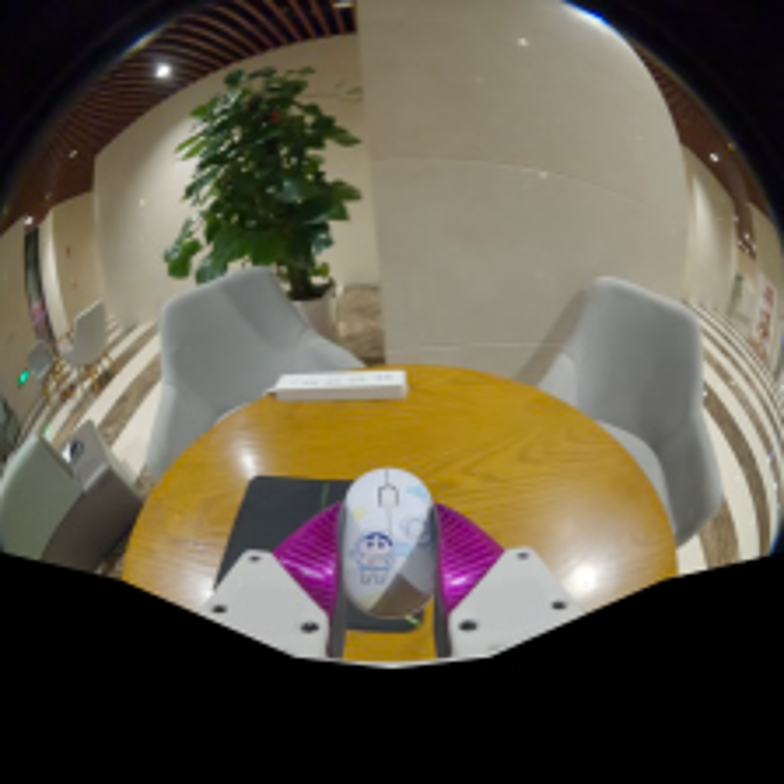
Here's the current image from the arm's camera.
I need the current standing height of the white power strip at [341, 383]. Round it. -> 3 cm
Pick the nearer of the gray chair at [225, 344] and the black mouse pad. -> the black mouse pad
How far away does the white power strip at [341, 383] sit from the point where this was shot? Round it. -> 55 cm
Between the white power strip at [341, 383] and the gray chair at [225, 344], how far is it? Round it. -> 68 cm
